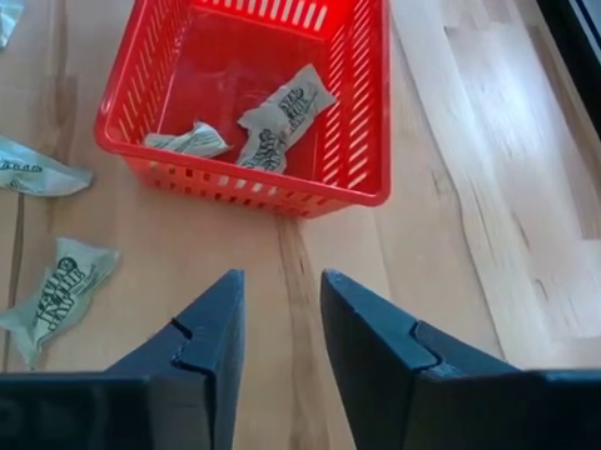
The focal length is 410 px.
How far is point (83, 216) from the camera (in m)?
0.189
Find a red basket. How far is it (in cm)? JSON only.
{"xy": [212, 51], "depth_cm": 23.6}
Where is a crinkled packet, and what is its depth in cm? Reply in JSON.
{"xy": [50, 311], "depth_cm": 16.6}
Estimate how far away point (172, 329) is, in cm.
7.1
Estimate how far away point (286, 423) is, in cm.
17.5
